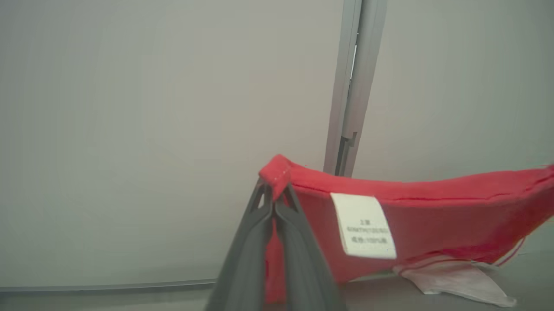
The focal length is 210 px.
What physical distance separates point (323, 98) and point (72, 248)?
64.5 cm

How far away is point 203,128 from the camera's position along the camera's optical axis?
375 mm

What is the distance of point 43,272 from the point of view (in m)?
0.499

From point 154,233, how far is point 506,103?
795 mm

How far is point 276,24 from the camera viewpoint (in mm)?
315

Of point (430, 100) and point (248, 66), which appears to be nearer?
point (248, 66)

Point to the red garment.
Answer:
(432, 216)

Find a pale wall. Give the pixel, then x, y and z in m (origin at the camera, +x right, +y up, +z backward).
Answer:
[130, 130], at (-0.250, 0.037, -0.362)

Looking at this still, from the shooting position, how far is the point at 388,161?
17.91 inches

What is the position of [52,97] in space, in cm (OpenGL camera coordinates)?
(-35.8, 8.7, -32.3)

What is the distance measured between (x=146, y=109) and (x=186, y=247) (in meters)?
0.333

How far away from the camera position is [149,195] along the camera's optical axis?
426mm

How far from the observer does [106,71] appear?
31.7 centimetres

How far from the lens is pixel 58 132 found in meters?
0.350

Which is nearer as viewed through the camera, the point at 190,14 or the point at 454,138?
the point at 190,14

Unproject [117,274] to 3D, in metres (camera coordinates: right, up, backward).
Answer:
(-0.402, -0.312, -0.523)

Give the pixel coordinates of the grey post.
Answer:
[353,86]

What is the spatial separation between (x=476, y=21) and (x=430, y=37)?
8.5 cm

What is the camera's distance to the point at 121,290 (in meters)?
0.507

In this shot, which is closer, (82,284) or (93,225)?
(93,225)
